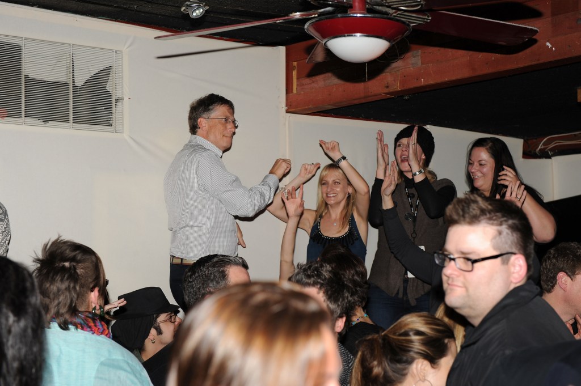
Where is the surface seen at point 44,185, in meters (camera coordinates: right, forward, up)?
(-1.53, 3.97, 0.05)

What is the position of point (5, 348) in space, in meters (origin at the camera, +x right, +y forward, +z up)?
(-0.52, 1.18, -0.29)

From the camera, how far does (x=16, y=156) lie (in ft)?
12.8

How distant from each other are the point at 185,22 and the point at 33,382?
344cm

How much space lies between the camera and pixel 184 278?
292 cm

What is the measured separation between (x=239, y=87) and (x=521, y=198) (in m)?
2.17

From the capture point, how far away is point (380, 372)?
205 cm

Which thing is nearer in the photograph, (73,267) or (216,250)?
(73,267)

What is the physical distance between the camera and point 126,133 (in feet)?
14.0

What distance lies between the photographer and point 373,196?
14.5ft

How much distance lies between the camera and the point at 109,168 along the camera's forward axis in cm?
420

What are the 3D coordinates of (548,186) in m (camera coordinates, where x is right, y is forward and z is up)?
(2.75, 6.81, 0.07)

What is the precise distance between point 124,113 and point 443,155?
3.01 m

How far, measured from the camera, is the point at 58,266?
2359 mm

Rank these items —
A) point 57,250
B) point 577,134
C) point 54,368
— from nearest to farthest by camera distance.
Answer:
point 54,368 < point 57,250 < point 577,134

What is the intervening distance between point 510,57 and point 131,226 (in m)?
2.62

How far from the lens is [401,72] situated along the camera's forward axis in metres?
4.36

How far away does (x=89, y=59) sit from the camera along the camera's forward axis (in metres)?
4.16

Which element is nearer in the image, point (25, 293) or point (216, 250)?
point (25, 293)

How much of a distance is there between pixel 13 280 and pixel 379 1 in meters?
1.84

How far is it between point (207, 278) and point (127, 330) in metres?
1.16

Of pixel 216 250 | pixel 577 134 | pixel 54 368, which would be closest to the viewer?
pixel 54 368

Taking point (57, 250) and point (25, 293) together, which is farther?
point (57, 250)
